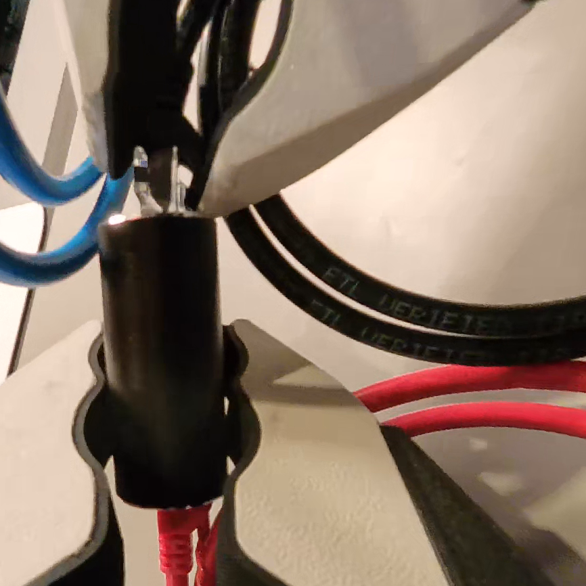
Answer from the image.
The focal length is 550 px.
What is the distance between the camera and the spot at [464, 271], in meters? around 0.176 meters
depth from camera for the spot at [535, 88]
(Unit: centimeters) around 18.1 centimeters
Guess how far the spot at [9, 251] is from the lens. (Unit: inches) around 3.1 inches
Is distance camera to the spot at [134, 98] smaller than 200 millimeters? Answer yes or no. yes
